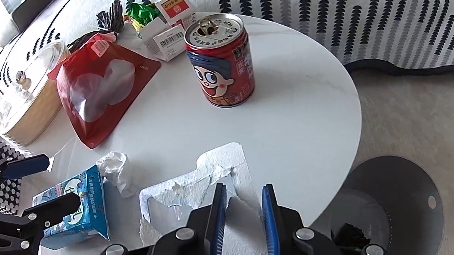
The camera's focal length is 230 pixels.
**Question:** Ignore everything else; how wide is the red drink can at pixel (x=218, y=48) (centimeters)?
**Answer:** ~5.8 centimeters.

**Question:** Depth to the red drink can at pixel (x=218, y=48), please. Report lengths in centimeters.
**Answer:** ~19.3 centimeters.

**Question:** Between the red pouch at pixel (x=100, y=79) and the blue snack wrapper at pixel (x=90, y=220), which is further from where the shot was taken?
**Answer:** The red pouch.

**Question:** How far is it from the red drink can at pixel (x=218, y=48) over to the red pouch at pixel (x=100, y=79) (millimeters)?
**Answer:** ~190 millimeters.

